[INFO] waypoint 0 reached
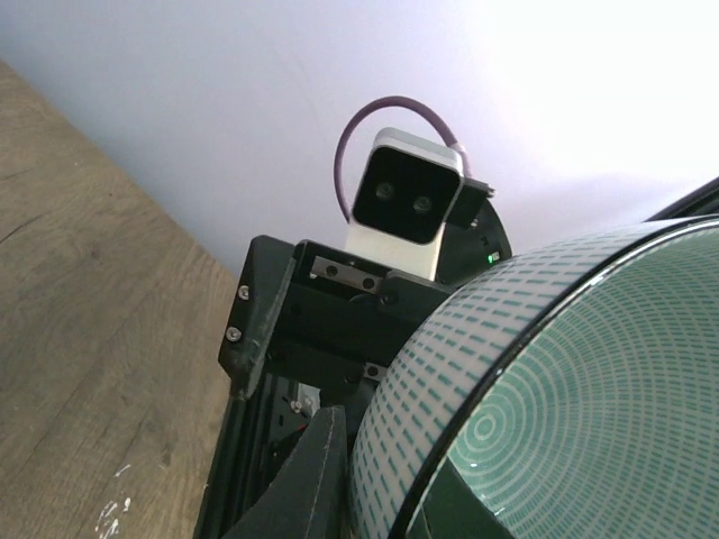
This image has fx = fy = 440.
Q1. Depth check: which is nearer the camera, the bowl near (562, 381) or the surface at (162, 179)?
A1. The bowl near (562, 381)

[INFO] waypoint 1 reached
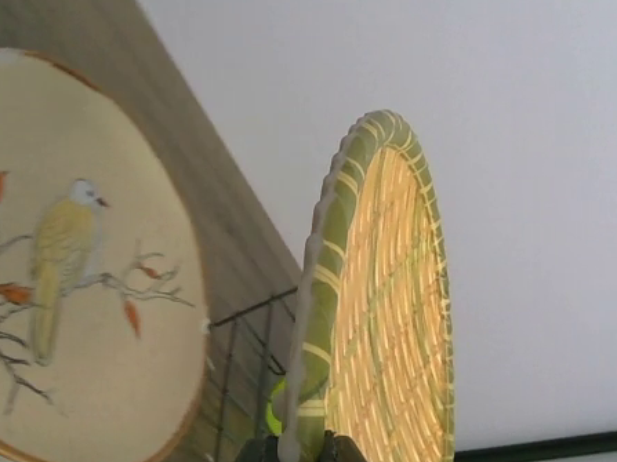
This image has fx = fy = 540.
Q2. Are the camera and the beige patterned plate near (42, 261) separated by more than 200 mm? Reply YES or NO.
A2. YES

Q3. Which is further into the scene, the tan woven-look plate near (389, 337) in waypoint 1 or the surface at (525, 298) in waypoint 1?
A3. The surface at (525, 298) in waypoint 1

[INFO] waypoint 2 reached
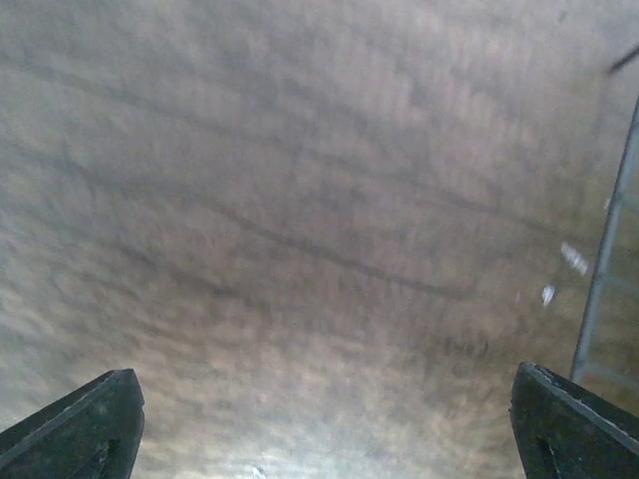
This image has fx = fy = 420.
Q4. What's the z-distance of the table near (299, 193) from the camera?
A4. 130 mm

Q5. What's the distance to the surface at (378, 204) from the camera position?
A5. 138 mm

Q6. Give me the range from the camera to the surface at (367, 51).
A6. 142 mm

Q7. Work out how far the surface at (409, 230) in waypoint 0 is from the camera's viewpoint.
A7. 213 mm

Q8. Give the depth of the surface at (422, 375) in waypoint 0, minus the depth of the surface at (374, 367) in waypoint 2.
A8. -60 mm

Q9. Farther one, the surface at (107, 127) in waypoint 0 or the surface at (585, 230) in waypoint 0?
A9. The surface at (585, 230) in waypoint 0

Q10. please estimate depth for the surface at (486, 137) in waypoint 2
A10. 153 mm

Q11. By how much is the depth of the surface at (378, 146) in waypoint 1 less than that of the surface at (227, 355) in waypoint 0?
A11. 66 mm

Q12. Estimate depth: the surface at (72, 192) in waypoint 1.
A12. 274 mm

